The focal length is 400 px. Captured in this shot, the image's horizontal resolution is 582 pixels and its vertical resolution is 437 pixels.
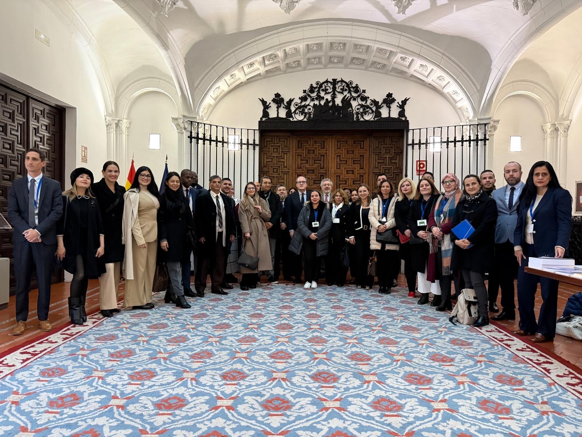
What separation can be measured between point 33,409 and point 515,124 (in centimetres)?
938

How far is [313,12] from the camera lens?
7.04 metres

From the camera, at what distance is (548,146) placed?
8.30 metres

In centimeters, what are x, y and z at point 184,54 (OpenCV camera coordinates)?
(-192, -297, 722)

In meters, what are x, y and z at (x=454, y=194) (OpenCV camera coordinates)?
(1.76, -0.26, 4.29)

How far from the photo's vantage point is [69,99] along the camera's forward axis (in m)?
5.98

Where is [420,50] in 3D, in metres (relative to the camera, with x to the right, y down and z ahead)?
(2.43, -3.16, 7.48)

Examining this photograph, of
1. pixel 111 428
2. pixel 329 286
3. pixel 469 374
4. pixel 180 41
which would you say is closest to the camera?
pixel 111 428

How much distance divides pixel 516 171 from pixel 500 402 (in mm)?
2689

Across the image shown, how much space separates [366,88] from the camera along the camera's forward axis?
868 centimetres

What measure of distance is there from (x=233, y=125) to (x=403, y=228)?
521 cm

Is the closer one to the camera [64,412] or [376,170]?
[64,412]

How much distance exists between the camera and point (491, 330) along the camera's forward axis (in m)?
3.63

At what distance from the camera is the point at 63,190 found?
6348mm

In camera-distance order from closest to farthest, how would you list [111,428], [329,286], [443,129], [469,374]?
1. [111,428]
2. [469,374]
3. [329,286]
4. [443,129]

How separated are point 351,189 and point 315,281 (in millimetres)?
3456

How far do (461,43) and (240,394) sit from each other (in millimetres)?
7352

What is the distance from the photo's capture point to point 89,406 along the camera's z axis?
2.08 metres

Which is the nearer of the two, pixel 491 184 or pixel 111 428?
pixel 111 428

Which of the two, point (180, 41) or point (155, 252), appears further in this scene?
point (180, 41)

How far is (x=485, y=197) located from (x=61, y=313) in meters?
4.45

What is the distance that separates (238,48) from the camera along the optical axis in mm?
7461

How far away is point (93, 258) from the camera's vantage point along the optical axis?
12.4 feet
